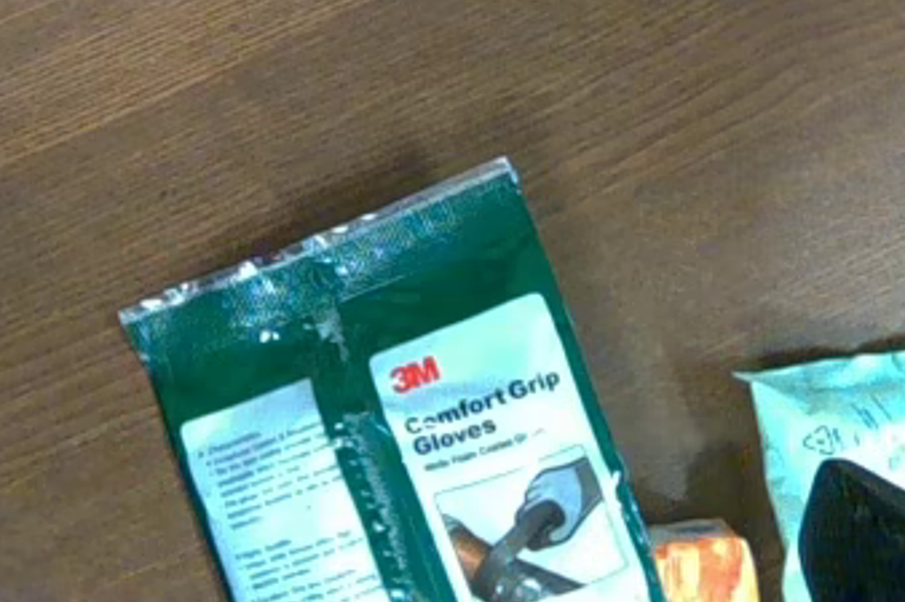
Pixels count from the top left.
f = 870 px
[INFO] the pack seen at (416,509) horizontal offset from tool tip: right by 1.2 cm
